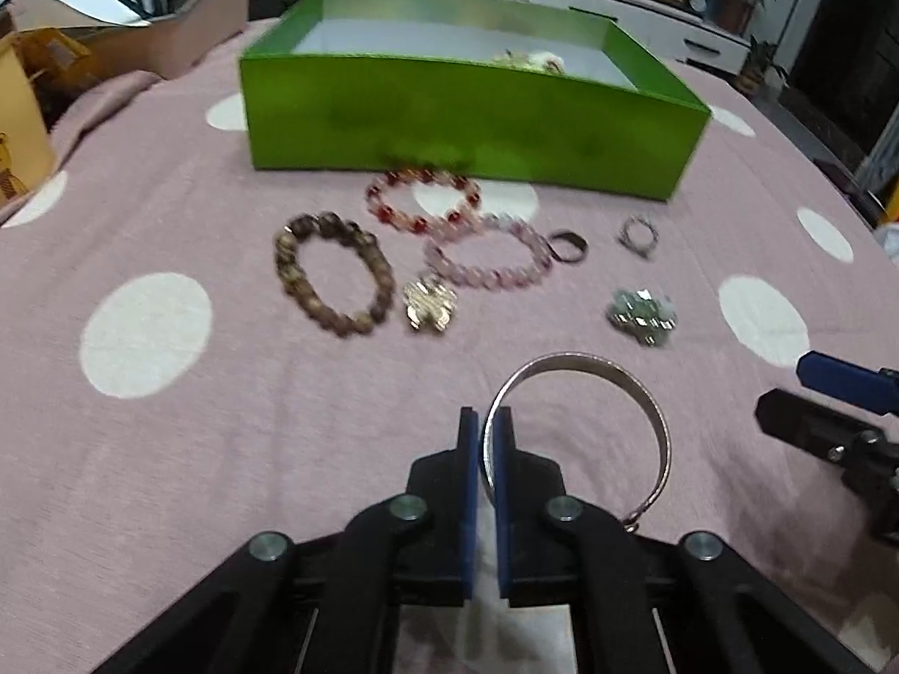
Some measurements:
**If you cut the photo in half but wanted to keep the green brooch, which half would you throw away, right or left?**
left

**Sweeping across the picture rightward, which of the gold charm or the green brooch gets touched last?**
the green brooch

